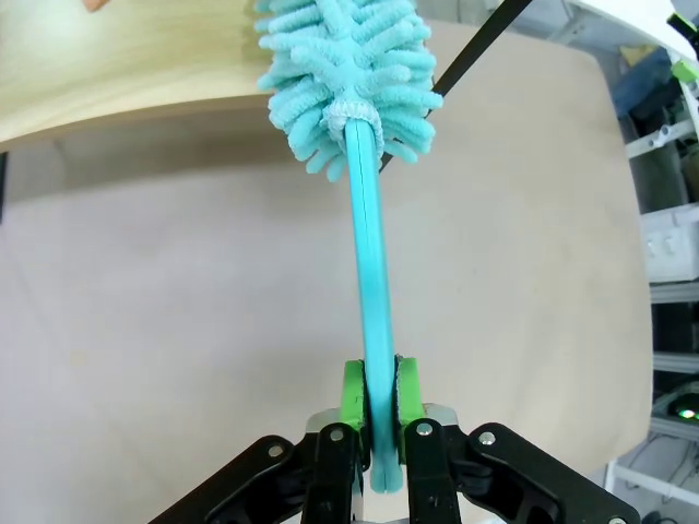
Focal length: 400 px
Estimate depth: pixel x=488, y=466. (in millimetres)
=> about 91 mm
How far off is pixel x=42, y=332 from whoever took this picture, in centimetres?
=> about 29.4 cm
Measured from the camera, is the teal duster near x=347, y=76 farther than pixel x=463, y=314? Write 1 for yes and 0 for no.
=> 0
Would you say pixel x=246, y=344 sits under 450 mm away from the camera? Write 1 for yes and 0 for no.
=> 1
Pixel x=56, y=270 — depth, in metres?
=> about 0.302 m
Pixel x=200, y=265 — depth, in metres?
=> about 0.336 m
